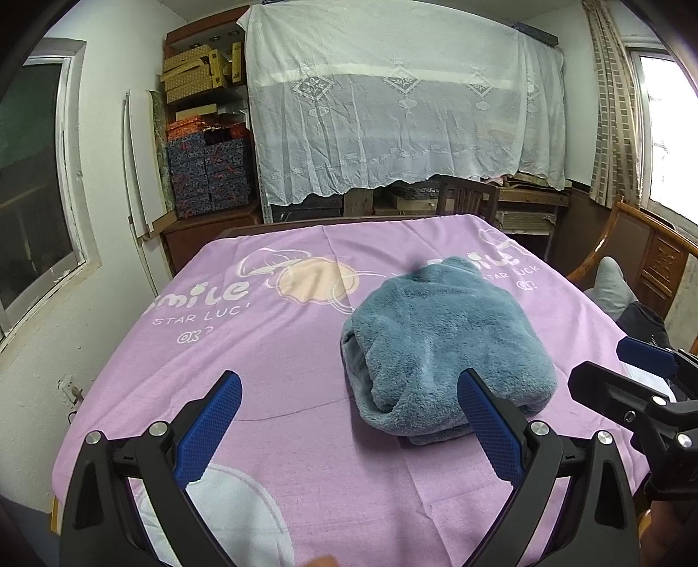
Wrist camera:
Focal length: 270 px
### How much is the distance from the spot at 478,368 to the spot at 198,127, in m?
1.823 m

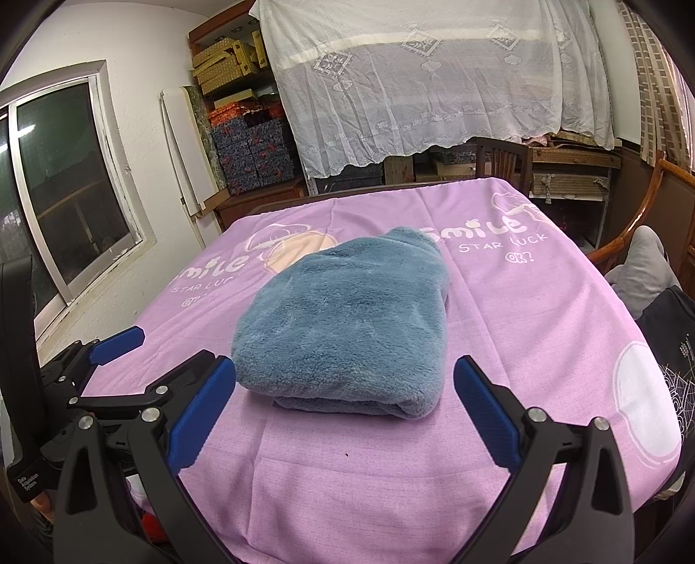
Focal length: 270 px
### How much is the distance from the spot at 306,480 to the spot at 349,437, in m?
0.058 m

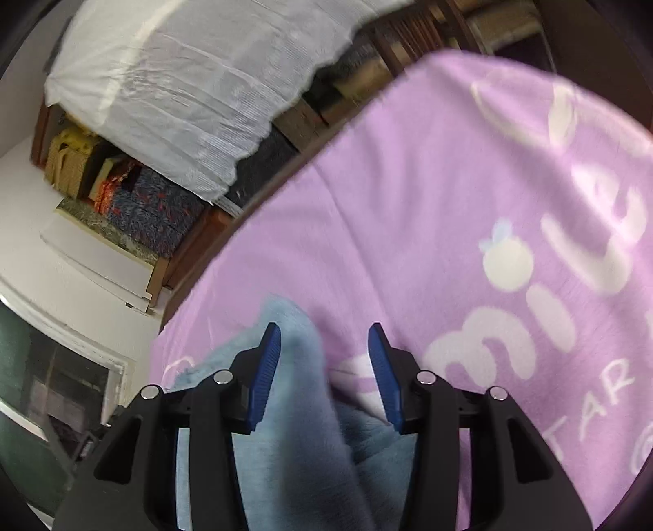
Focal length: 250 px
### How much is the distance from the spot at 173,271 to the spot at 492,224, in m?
1.454 m

